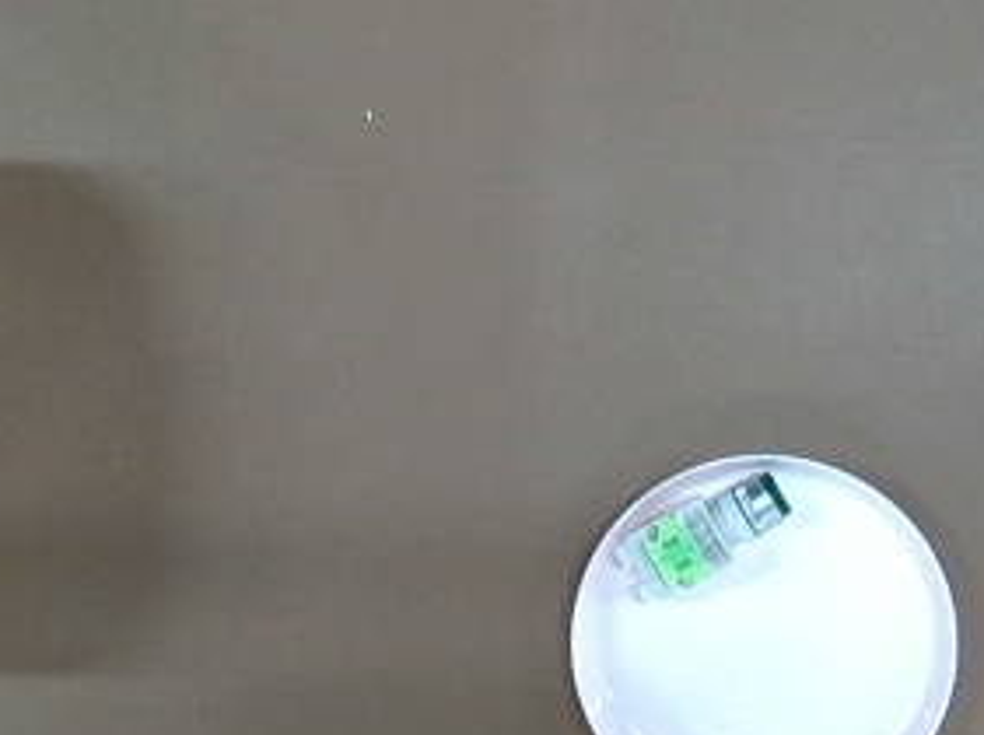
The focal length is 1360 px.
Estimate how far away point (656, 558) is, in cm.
63.7
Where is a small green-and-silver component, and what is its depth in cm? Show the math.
Location: (681, 551)
Edge pixels: (631, 576), (781, 501)
Span in pixels = √((781 − 631)² + (576 − 501)²) = 168 px
Actual span ≈ 8.0 cm
Distance from the camera = focal length × actual span / span in pixels = 1360 × 8.0 / 168 = 64.8 cm
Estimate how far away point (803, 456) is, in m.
0.658
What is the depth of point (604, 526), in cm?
66.7
